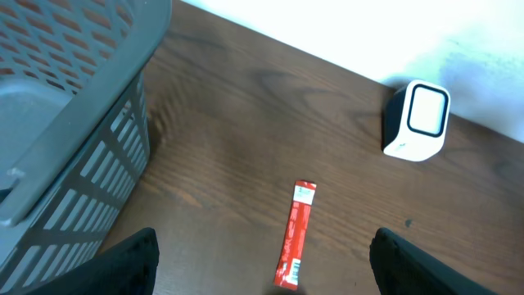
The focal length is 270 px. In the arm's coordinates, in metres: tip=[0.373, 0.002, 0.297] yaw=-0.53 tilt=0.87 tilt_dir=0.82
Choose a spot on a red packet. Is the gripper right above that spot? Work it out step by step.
Red packet: at (286, 277)
Where the gripper would land: (208, 250)
Error right in the picture ~ 0.114 m
Error up in the picture ~ -0.034 m
Picture right, in the arm's axes = (cos(yaw), sin(yaw)) = (cos(-0.53), sin(-0.53)) = (0.863, -0.506)
Picture up, in the arm's axes = (-sin(yaw), cos(yaw)) = (0.506, 0.863)
Move = error right * picture right + error up * picture up = 0.114 * (0.863, -0.506) + (-0.034) * (0.506, 0.863) = (0.081, -0.087) m
Goal = tip + move = (0.373, 0.002) + (0.081, -0.087) = (0.454, -0.085) m
Distance to move = sqrt(0.081**2 + (-0.087)**2) = 0.119 m
Lined up (within 0.02 m)? 0.119 >= 0.02, so no
